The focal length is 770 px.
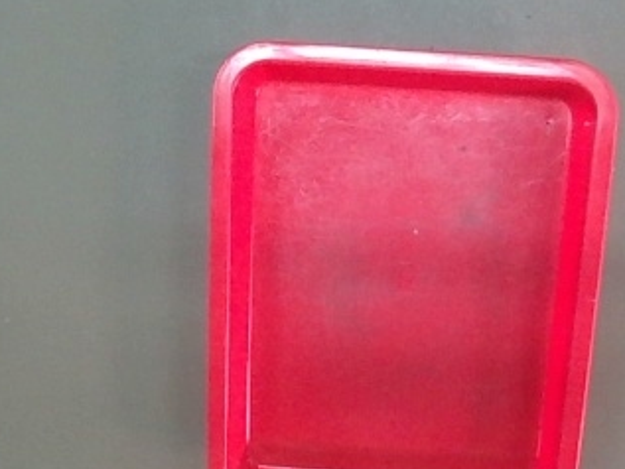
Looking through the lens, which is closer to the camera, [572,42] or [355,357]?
[572,42]

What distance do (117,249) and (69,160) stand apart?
71 millimetres

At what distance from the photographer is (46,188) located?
22.44 inches

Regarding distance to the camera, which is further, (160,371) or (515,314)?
(160,371)

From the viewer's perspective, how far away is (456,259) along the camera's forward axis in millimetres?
536

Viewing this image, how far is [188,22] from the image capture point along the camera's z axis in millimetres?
538

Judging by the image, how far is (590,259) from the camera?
0.498m

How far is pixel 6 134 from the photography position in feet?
1.863

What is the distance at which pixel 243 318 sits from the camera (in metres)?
0.554

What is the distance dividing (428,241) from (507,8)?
16.7 centimetres

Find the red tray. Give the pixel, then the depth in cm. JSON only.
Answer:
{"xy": [227, 282], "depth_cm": 53.3}

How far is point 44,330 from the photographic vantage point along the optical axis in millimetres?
587

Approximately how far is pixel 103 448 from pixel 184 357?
0.099m

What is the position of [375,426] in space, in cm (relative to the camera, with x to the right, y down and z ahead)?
(4.7, 14.3, 56.2)

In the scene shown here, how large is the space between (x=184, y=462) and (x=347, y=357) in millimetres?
153

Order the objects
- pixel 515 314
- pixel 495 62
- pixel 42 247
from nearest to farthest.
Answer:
pixel 495 62 < pixel 515 314 < pixel 42 247

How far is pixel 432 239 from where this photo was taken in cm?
53.6

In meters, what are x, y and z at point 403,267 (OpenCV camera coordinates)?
(0.065, 0.024, 0.541)
